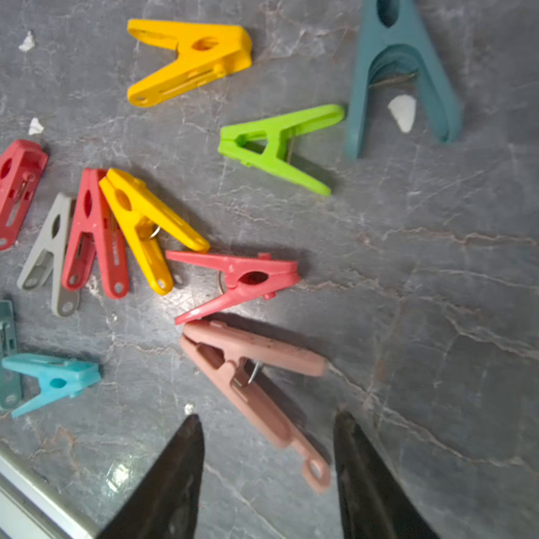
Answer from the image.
[request] In the wrist camera, up or down from the end effector centerline, how far is the white pin located at 44,262? Round it. Tell me briefly.
[reply] Around 2 centimetres up, I think.
[request] Check: the peach clothespin located at 218,346 lies to the left of the end effector?
[reply] yes
[request] Is the white pin located at 44,262 sitting left or right of the fingertips? Tell me briefly.
[reply] Left, I think.
[request] I'd like the distance from the camera to the peach clothespin located at 218,346. Round it. Tell me briefly.
[reply] Around 12 centimetres.
[request] After going 18 centimetres forward, am I still short of the white pin located at 44,262?
[reply] no
